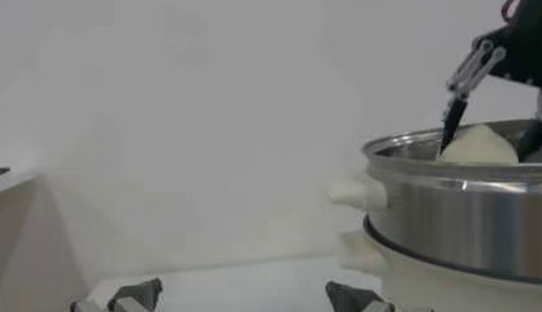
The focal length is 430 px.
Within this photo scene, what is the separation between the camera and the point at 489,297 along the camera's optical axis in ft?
0.949

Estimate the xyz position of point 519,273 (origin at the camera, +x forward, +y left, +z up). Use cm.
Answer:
(27.8, -15.5, -7.4)

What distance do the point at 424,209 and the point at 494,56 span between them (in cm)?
18.5

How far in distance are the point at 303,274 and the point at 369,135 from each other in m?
0.254

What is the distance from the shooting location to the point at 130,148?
27.88 inches

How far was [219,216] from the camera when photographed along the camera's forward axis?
729 mm

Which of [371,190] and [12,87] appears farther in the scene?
[12,87]

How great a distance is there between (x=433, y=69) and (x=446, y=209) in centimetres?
47.9

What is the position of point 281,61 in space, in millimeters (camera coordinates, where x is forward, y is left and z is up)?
(713, -15, 152)

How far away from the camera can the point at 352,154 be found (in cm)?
73.4

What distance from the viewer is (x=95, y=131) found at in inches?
27.62

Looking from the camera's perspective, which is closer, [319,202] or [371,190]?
[371,190]

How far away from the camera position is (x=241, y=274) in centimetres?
69.2

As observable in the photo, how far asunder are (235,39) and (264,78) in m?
0.078

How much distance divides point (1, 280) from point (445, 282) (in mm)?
743

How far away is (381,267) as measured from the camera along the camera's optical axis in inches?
14.41

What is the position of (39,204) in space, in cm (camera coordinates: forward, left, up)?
(70.6, 40.4, -8.4)

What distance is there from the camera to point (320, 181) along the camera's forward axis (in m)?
0.734

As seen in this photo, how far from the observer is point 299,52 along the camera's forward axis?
2.339 feet

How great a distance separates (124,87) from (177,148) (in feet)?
0.439

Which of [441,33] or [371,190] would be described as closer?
[371,190]
